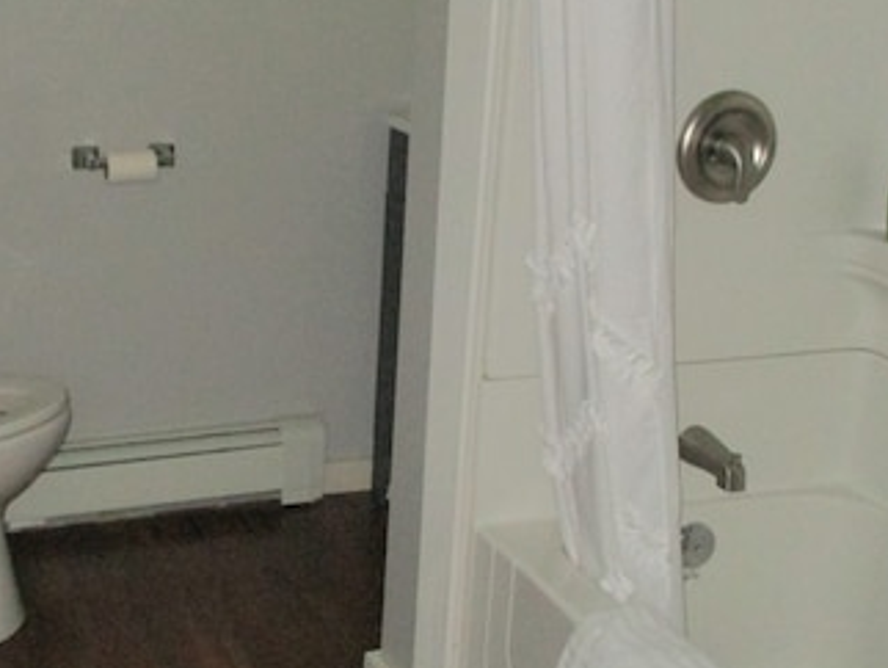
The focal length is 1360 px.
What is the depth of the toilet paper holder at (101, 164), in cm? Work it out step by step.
Edge pixels: (70, 161), (176, 158)
Physical span ~ 21.7 cm
Span in pixels = sqrt((176 - 70)**2 + (161 - 158)**2) = 106 px
Distance from the camera = focal length * physical span / span in pixels = 1360 * 21.7 / 106 = 278.4 cm
